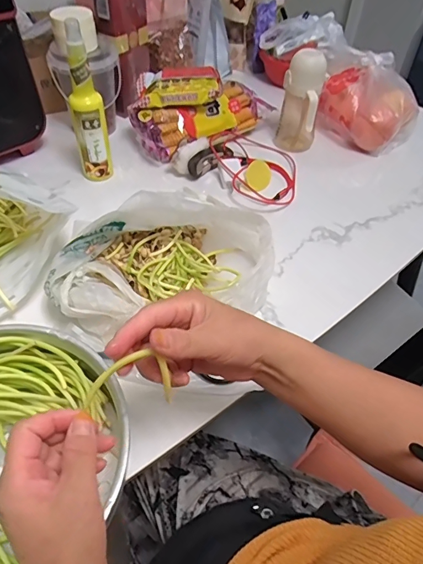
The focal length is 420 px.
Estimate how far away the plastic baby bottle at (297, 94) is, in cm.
76.8
